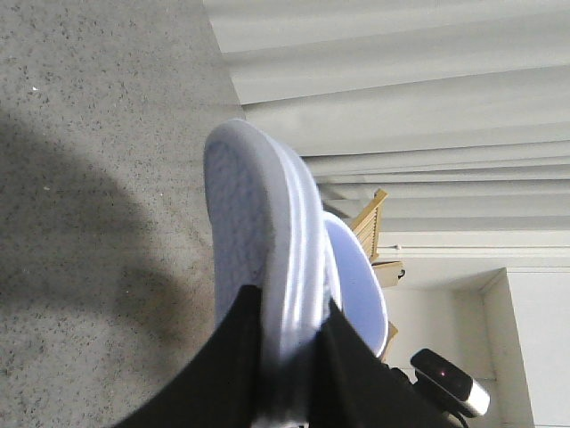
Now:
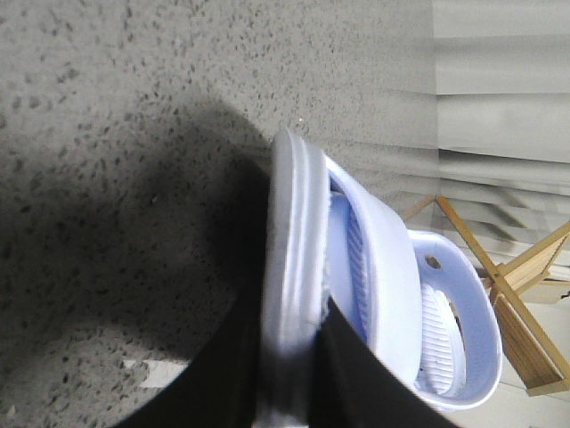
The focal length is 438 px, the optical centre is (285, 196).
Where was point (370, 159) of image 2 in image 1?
[152, 144]
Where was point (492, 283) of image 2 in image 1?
hidden
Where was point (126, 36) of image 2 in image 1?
out of view
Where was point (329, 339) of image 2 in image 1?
on the gripper
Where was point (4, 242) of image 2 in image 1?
out of view
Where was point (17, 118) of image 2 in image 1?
out of view
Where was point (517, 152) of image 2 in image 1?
[321, 150]
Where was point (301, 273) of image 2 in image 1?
moved
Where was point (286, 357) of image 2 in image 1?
moved
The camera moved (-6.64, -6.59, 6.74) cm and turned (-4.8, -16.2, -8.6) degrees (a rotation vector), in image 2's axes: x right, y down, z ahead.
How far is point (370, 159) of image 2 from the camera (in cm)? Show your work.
Same point in image 1: (152, 144)
Lens distortion: small
With the camera's turn undone = (152, 144) rotated by (4.8, 16.2, 8.6) degrees = (290, 99)
Parallax in x = 290 − 370 = -80 px
Pixels from centre = 290 − 285 = 5 px
Depth = (focal length × move right − pixels from centre × move ahead) / parallax = (438 × (-6.64) − 5 × 6.74) / (-80) = (-2908.32 − 33.7) / (-80) = -2942.02 / (-80) = 36.8 cm
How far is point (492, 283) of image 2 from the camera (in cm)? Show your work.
Same point in image 1: hidden, so can't triangulate
Estimated depth ≈ 83.5 cm
